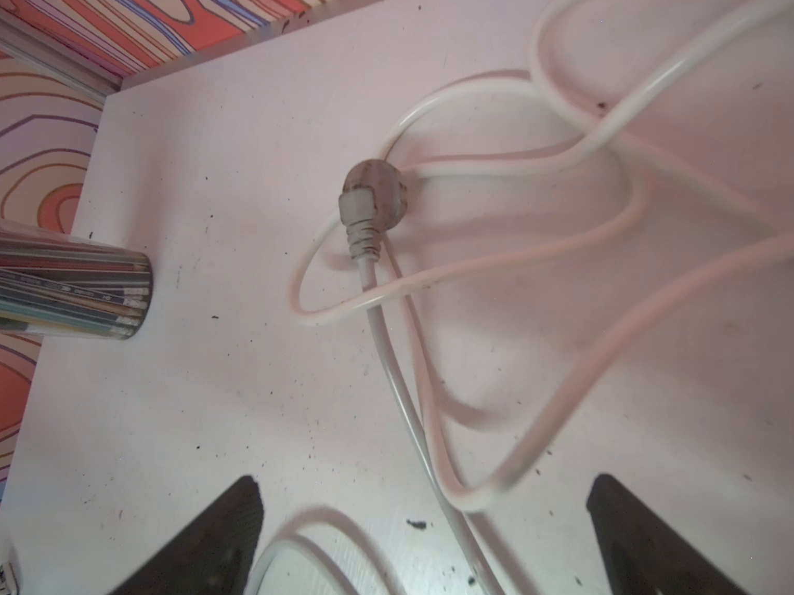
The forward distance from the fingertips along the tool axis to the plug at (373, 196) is 10.2 centimeters.
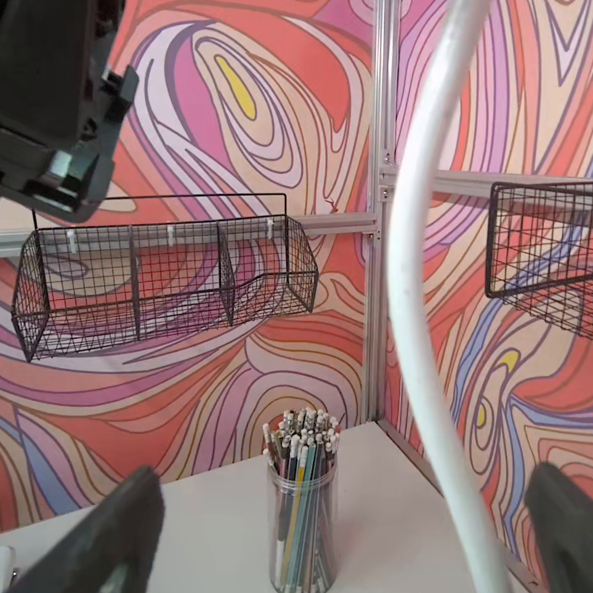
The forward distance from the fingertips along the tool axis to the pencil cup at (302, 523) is 22.6 centimeters.
